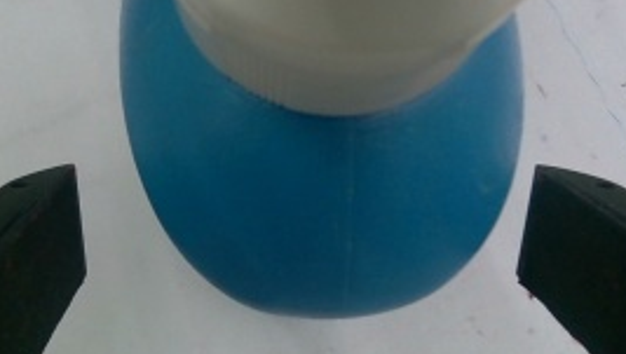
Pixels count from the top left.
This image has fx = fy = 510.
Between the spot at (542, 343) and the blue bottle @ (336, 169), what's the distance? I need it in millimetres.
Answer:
About 203 millimetres
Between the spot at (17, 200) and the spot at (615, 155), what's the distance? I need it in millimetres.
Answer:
About 245 millimetres
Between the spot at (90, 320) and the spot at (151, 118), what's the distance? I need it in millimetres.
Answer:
About 179 millimetres
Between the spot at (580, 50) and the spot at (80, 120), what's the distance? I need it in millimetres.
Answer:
About 236 millimetres
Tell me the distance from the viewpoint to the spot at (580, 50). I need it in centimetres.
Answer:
About 25.3 centimetres
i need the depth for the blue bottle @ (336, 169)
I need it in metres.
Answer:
About 0.052 metres
